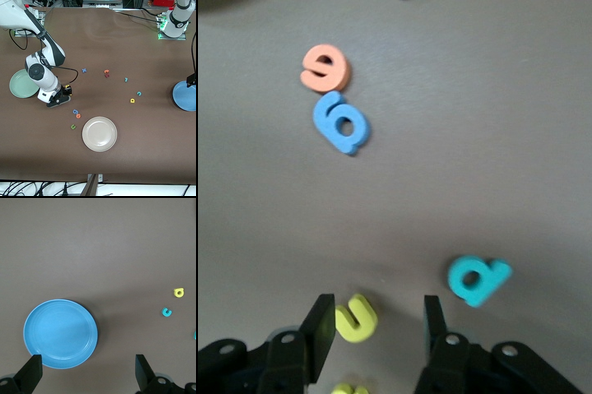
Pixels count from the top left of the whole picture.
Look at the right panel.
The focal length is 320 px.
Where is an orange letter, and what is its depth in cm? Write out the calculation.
Pixel: (326, 67)
Opposite edges: (304, 69), (350, 69)
Size in pixels = 350 − 304 = 46 px
Real size ≈ 2.6 cm
Depth = focal length × real size / size in pixels = 320 × 2.6 / 46 = 18.1 cm
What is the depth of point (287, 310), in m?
0.205
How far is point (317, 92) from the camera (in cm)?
18.7
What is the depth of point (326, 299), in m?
0.152
